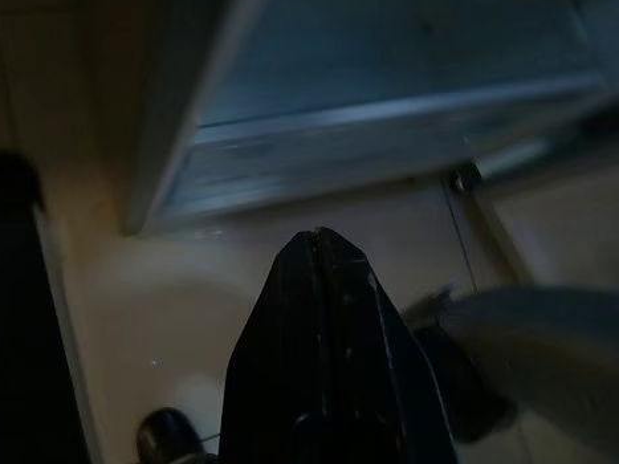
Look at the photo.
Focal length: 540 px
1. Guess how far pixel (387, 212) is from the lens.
89.0cm.
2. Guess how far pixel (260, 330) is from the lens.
8.3cm.
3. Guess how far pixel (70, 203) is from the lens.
72.4cm.
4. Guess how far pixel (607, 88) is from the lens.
59.9cm.
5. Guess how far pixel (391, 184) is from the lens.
90.2cm.
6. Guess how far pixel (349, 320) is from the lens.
7.8cm.
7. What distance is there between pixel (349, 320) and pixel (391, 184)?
83.9cm.
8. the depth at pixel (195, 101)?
32.8cm.
